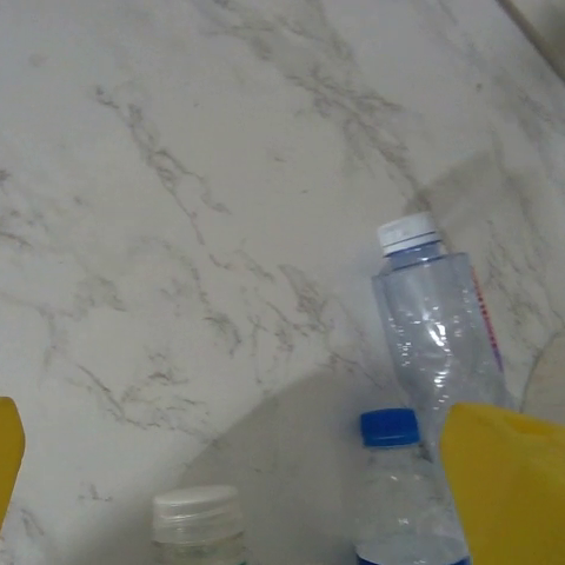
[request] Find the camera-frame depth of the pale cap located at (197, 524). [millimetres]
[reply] Roughly 191 millimetres from the viewpoint.
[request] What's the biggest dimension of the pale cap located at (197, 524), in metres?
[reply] It measures roughly 0.038 metres.
